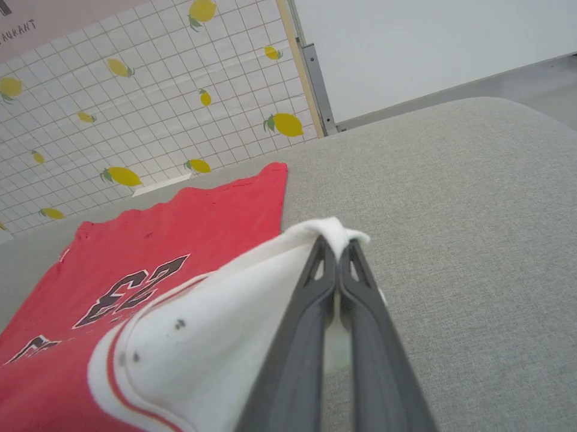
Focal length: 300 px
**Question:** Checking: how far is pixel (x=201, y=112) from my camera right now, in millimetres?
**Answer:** 929 mm from the camera.

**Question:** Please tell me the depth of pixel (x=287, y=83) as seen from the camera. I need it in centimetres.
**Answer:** It's 87.3 cm away.

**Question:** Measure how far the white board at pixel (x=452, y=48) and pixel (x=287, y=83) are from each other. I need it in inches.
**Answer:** roughly 24.6 in

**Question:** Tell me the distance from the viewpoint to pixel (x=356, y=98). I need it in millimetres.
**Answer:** Approximately 1088 mm.

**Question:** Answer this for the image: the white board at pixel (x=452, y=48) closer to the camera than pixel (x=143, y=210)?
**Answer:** No.

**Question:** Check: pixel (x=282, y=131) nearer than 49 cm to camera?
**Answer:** No.

